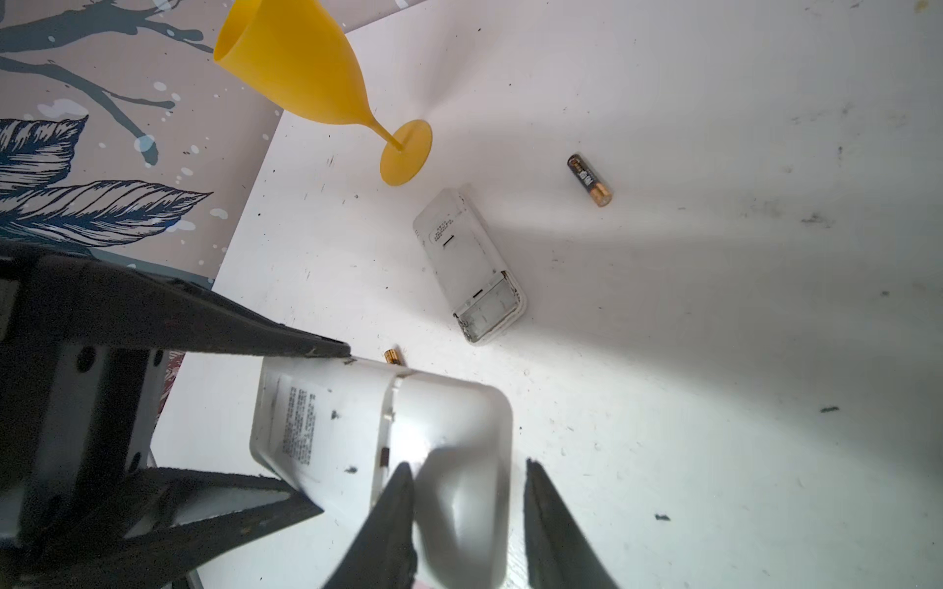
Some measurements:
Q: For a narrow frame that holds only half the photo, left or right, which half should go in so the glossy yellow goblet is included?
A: left
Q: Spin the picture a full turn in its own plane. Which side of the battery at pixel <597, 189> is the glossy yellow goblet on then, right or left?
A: left
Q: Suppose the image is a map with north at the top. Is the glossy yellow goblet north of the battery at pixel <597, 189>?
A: yes
